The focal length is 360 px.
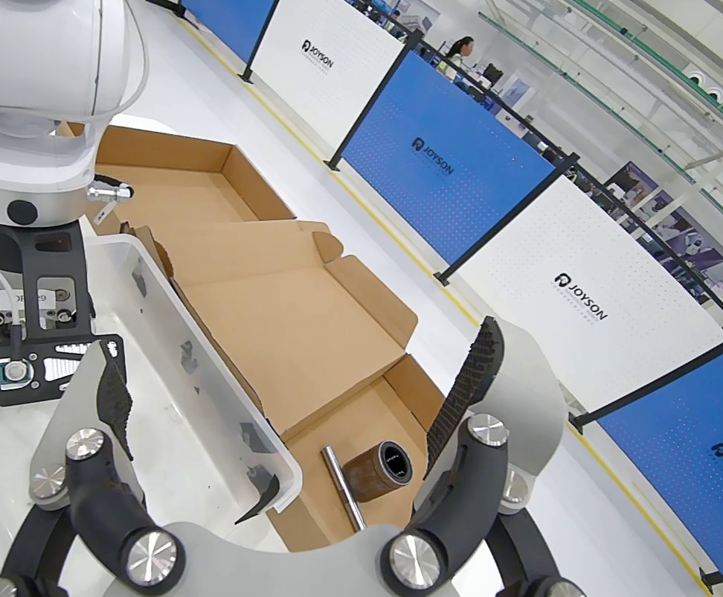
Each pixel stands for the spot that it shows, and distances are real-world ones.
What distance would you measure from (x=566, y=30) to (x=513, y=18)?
0.570 meters

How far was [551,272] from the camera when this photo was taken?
8.659 ft

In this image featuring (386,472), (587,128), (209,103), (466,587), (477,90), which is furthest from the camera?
(587,128)

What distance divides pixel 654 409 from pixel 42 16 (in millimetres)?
3200

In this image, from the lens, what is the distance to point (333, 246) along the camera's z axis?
0.634m

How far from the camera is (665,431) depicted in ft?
8.148

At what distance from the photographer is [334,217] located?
2519 mm

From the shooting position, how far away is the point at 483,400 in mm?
93

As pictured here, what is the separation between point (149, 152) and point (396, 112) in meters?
2.651

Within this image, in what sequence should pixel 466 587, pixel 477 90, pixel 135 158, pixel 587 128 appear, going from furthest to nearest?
pixel 587 128, pixel 477 90, pixel 135 158, pixel 466 587

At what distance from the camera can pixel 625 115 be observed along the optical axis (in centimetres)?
413.2

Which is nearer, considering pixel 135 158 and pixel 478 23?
pixel 135 158

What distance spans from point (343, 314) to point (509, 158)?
247.3 centimetres

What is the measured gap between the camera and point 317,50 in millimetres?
3066

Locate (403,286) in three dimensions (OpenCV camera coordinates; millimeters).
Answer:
(235, -72, 2432)

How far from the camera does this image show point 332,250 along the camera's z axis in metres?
0.634

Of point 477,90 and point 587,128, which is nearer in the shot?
point 477,90

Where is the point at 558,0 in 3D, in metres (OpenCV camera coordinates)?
(2.124, -3.199, 4.154)

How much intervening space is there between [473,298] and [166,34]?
3.555 m

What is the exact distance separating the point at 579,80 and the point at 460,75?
207.6 cm

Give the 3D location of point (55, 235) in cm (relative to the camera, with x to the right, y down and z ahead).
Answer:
(-18.7, -3.9, 19.4)

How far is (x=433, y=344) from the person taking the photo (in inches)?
85.93

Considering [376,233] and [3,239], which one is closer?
[3,239]
